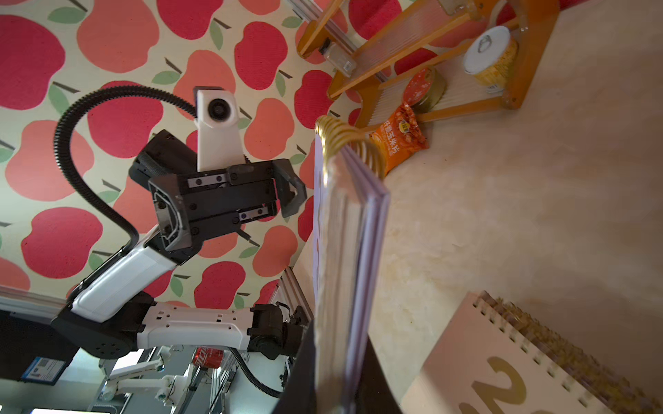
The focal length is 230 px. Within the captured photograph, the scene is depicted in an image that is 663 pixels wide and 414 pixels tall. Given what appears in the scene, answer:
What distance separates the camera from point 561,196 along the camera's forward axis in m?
0.28

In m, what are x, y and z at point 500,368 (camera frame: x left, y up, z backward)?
(-0.131, -0.123, -0.182)

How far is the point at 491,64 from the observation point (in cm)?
37.0

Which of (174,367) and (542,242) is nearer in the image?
(542,242)

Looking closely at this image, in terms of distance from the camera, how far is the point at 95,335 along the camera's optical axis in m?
0.35

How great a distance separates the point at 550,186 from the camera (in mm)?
293

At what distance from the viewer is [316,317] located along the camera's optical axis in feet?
0.21

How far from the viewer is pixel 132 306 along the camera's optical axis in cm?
40.6

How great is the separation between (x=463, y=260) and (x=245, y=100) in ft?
2.29

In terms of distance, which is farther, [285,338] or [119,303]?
[285,338]

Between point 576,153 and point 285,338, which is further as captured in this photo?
point 285,338

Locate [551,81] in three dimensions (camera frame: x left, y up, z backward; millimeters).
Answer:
(-327, 166, -346)

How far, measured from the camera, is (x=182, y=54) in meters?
0.63

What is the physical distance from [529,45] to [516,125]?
4.61 inches

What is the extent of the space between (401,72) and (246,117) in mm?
516

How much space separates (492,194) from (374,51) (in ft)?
1.46

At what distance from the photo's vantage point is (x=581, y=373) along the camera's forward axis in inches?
6.27

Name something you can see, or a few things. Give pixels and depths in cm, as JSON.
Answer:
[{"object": "orange snack packet", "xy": [399, 139], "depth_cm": 52.5}]
